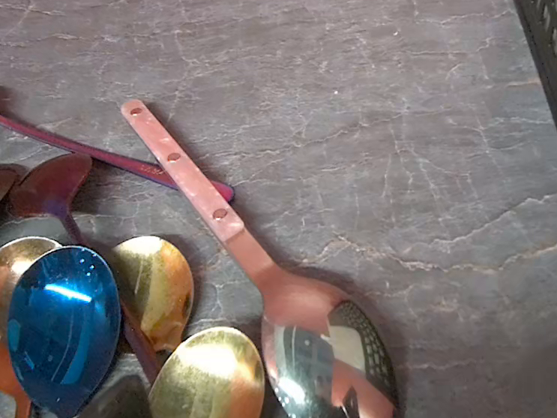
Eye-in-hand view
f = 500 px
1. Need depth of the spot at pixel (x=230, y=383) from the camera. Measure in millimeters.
Approx. 194 millimeters
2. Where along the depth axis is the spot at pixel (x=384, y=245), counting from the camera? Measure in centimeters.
Approx. 23.1 centimeters
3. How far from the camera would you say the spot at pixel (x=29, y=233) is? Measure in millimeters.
Approx. 283 millimeters
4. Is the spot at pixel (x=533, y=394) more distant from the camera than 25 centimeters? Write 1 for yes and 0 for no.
0
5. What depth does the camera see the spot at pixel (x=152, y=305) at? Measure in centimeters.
Approx. 23.1 centimeters
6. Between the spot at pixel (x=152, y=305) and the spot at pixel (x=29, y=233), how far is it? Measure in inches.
Approx. 3.5 inches
